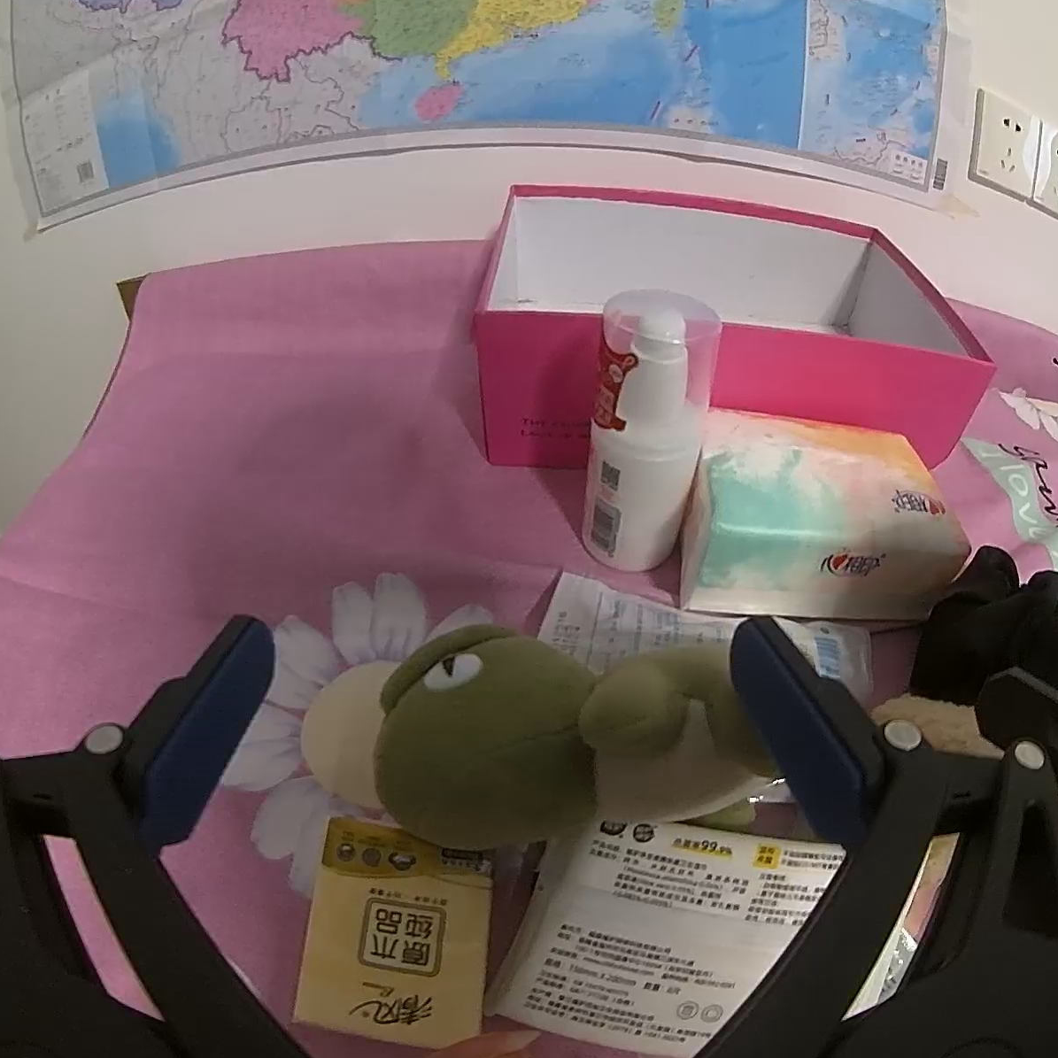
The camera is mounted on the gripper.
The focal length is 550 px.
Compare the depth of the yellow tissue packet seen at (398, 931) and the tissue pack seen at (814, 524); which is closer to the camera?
The yellow tissue packet is nearer the lens.
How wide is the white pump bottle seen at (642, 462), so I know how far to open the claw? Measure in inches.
My estimate is 1.7 in.
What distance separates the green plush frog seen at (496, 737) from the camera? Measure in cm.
Roughly 12.2 cm.
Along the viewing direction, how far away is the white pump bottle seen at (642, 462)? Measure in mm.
Close to 197 mm.
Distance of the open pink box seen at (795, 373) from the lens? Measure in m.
About 0.222 m.
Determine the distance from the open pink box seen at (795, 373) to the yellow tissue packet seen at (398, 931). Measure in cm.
Around 26.4 cm.
